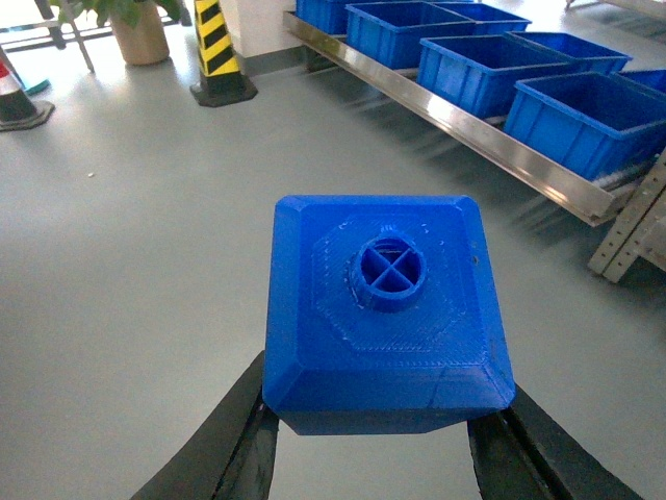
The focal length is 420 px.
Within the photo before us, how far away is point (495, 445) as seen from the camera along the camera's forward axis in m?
0.075

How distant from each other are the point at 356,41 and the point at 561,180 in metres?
1.142

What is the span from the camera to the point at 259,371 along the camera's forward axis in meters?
0.078

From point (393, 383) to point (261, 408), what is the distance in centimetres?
2.4

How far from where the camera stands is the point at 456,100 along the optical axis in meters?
1.525

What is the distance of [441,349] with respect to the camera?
0.236 ft

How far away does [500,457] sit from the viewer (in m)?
0.074

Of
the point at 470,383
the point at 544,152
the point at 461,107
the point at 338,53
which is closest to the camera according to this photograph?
the point at 470,383

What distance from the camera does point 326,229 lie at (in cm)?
8.2

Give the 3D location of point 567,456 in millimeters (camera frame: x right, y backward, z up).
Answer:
(36, -66, -31)

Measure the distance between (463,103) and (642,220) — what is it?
27.15 inches

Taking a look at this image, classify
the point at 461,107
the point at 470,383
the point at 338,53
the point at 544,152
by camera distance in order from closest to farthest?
the point at 470,383, the point at 544,152, the point at 461,107, the point at 338,53

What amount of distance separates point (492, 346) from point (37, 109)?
2841 millimetres

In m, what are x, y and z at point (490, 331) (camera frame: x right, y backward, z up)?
(0.026, -0.075, -0.013)

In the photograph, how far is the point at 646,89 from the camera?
1433mm

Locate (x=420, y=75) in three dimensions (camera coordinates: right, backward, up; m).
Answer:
(0.305, -1.635, 0.726)

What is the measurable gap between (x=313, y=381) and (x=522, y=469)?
37 mm

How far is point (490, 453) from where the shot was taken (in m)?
0.076

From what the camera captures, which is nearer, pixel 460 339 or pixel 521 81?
pixel 460 339

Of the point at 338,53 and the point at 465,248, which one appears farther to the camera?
the point at 338,53

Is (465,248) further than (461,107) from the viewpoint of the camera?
No

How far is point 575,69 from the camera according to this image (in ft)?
5.354

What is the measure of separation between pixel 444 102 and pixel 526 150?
37.6 centimetres
